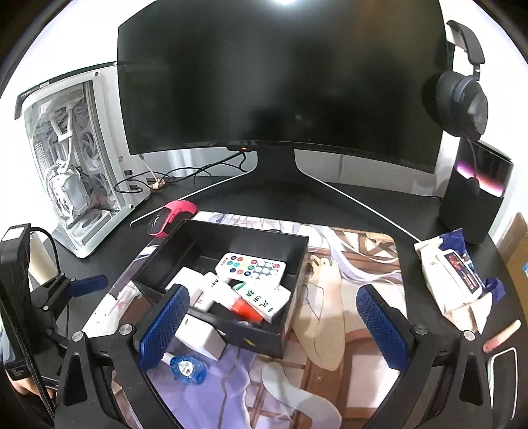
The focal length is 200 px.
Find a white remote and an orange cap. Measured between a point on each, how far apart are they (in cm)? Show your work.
White remote: at (233, 265), depth: about 25.3 cm
Orange cap: at (241, 307), depth: about 21.3 cm
Offset in the image plane: about 4.3 cm
Depth offset = 25.3 - 21.3 = 4.0 cm
Straight-line distance = sqrt(offset in the image plane^2 + depth offset^2) = sqrt(4.3^2 + 4.0^2) = 5.9 cm
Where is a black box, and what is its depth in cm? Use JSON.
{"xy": [197, 245], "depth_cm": 29.0}
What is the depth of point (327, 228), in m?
0.342
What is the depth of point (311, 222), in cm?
35.7
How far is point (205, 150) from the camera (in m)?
0.562
